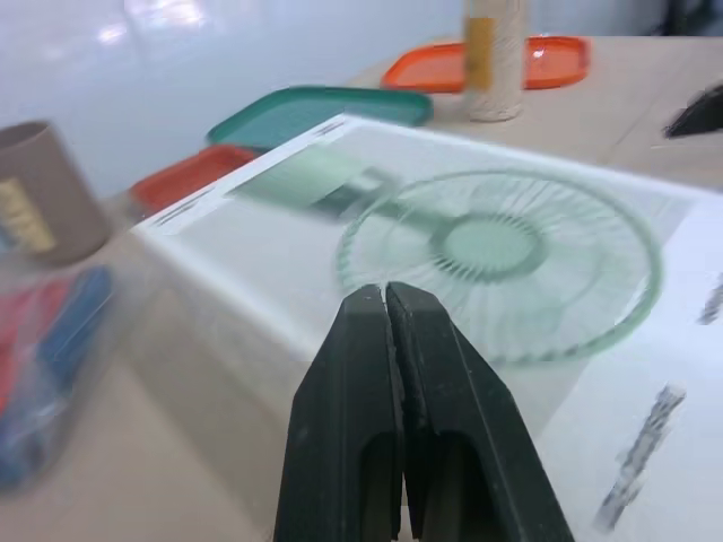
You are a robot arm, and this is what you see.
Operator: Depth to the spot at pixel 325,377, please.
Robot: 6.5 centimeters
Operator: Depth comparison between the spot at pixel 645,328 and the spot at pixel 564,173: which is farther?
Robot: The spot at pixel 564,173
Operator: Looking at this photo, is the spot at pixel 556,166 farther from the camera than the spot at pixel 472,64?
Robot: No
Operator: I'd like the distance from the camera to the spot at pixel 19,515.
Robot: 21.5 centimeters
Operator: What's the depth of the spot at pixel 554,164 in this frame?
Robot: 19.4 centimeters
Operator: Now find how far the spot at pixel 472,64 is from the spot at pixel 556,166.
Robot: 27.6 centimeters
